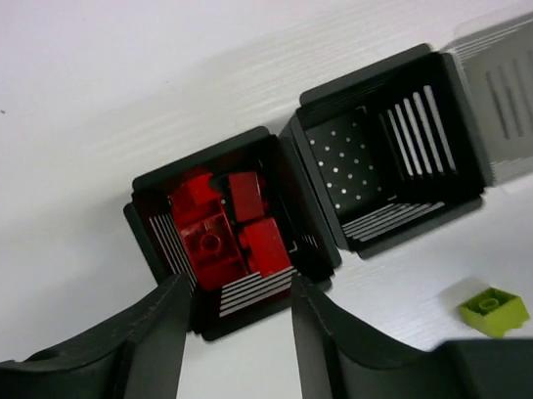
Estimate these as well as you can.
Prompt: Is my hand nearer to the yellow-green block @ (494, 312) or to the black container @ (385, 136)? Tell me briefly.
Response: The black container is nearer.

